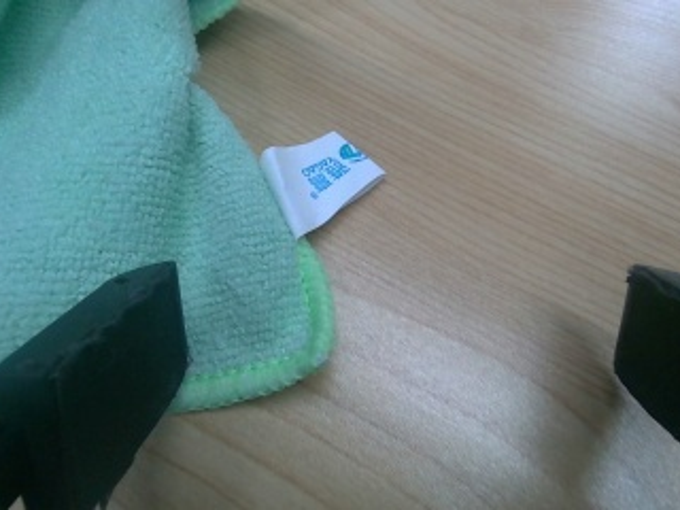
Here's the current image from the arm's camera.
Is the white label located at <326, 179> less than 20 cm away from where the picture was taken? yes
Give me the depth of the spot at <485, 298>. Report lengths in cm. It's roughly 10.5 cm from the lens.
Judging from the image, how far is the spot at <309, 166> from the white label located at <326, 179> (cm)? The distance is about 0.6 cm.
